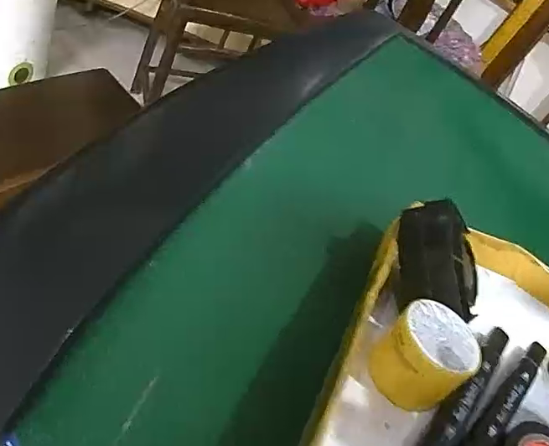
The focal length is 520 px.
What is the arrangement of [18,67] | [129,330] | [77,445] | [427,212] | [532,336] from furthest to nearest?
[18,67]
[532,336]
[427,212]
[129,330]
[77,445]

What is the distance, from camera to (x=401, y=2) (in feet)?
5.422

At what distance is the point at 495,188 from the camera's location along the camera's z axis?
0.446 m

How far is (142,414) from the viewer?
0.548 feet

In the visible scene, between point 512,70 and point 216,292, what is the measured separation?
2231 mm

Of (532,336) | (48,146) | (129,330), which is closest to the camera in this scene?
(129,330)

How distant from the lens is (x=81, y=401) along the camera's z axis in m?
0.162

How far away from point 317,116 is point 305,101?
0.055ft

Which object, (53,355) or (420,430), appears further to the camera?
(420,430)

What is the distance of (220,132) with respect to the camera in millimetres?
309

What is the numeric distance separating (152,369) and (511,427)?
173 mm

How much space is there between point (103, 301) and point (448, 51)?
2006 millimetres

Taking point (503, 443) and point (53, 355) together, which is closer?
point (53, 355)

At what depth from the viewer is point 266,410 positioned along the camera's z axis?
18.7 cm

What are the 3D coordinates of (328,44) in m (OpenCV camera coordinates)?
(0.047, -0.192, 0.524)

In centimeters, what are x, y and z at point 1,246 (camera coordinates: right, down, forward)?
(-11.1, 0.1, 18.8)

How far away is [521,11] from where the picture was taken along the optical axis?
6.329 ft

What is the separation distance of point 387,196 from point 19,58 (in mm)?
1506

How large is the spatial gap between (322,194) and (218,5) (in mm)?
1173

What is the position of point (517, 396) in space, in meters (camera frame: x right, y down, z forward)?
(0.120, 0.082, 0.223)

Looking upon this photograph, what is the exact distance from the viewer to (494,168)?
486mm

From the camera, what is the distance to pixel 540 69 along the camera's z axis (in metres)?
2.046
